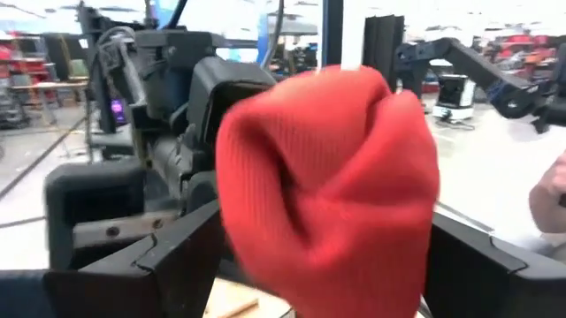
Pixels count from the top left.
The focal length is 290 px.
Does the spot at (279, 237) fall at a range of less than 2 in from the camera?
no
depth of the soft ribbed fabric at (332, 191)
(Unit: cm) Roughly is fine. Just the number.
7
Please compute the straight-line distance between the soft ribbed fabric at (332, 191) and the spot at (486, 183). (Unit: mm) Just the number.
3214
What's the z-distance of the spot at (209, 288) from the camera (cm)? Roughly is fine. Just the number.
9
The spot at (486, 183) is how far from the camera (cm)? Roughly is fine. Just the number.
267
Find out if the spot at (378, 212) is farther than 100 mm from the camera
no
